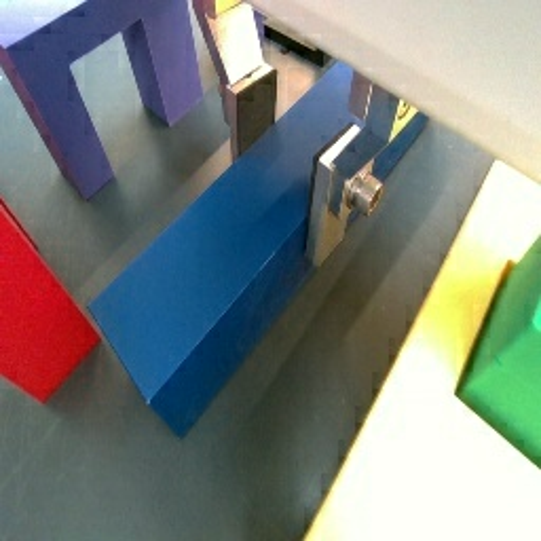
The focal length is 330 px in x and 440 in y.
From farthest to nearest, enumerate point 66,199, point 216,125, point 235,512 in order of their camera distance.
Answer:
point 216,125
point 66,199
point 235,512

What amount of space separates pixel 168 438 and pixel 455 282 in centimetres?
10.7

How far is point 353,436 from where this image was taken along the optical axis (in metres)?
0.125

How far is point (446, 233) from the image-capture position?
16.4 cm

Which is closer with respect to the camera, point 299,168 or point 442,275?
point 442,275

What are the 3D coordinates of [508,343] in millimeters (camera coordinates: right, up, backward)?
(47, -10, -63)

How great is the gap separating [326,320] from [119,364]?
9.1cm

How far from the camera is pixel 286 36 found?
9.40 inches

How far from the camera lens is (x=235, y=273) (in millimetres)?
127

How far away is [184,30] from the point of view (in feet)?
0.618

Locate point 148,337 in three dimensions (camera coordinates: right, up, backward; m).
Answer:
(-0.039, -0.016, -0.111)

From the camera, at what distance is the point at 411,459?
0.071 m

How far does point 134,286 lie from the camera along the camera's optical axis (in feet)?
0.405

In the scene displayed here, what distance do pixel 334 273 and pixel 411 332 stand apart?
72mm

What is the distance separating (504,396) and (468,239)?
40 millimetres

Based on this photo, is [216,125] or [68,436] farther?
[216,125]

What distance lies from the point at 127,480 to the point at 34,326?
2.14 inches

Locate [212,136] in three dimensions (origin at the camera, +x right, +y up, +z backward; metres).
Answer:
(-0.032, 0.063, -0.202)

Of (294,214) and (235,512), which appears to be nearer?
(235,512)

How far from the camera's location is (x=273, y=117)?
0.170 metres

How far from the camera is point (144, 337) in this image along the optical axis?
0.111 m

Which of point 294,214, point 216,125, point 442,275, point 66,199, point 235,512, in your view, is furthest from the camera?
point 216,125

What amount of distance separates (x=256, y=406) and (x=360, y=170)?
0.256 feet
